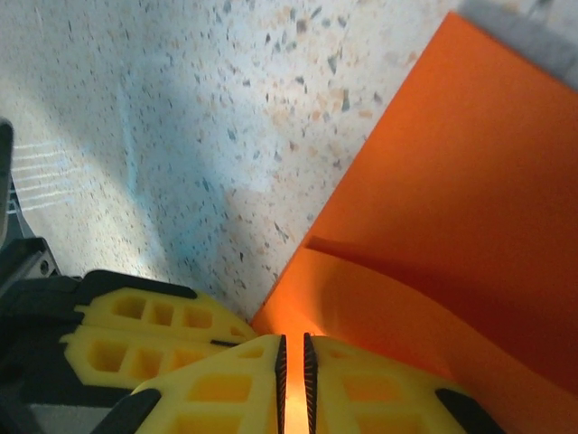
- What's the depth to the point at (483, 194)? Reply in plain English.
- Along the camera's viewing axis, the point at (483, 194) is 0.061 metres out.
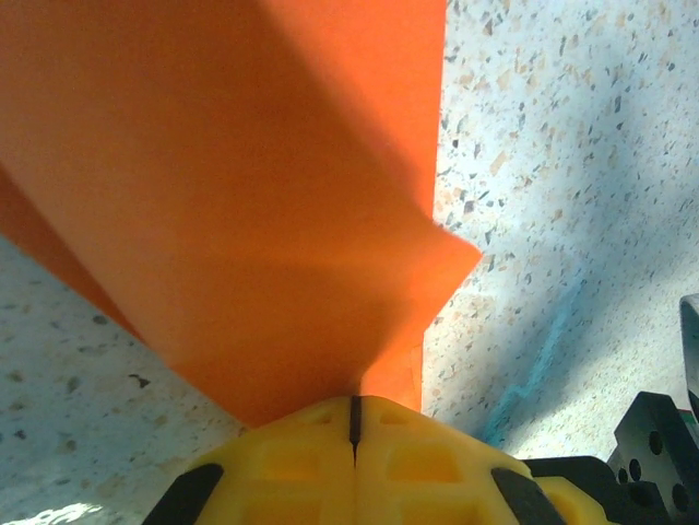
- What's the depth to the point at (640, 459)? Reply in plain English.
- Along the camera's viewing axis, the point at (640, 459) is 0.131 metres out.
